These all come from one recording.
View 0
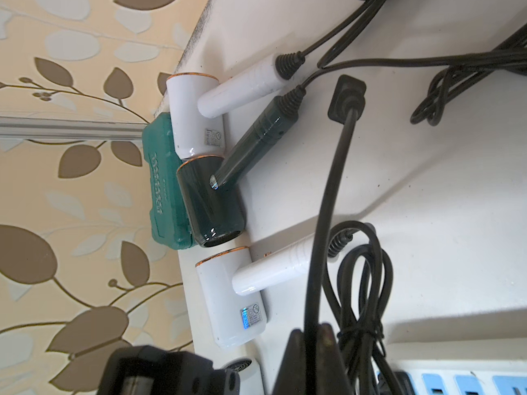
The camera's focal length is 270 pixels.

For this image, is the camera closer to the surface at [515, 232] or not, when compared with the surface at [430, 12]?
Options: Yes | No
Yes
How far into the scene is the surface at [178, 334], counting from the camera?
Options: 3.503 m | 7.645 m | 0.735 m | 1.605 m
0.735 m
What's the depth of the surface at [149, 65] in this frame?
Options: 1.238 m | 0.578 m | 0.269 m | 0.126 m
0.578 m
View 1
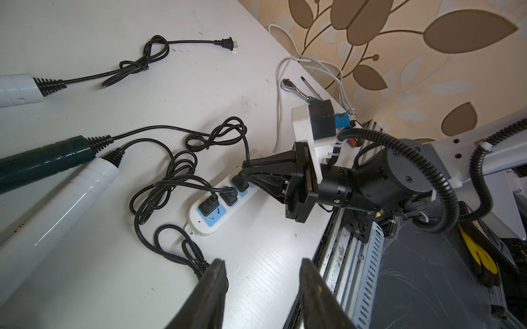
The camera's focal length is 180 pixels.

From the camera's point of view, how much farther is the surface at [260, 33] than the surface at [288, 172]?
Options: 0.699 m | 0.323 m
0.323 m
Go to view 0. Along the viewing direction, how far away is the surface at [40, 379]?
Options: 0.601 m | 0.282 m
0.601 m
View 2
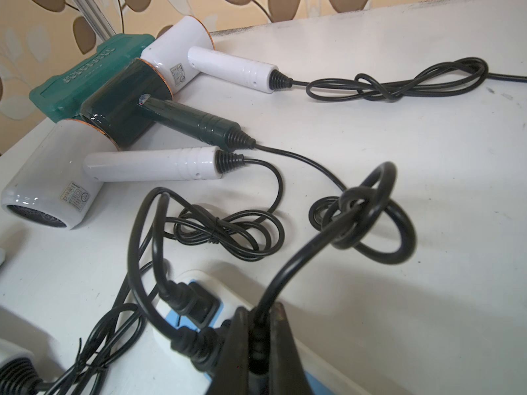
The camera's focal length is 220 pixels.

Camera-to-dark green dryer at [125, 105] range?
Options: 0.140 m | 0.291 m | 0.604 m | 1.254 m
0.291 m
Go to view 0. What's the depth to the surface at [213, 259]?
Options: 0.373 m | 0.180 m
0.373 m
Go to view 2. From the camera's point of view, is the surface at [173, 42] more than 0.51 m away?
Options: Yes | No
No
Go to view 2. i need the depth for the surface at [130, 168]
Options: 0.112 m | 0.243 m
0.243 m
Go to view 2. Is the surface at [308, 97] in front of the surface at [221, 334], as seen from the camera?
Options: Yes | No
No
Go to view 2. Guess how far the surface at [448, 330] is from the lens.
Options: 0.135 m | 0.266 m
0.135 m
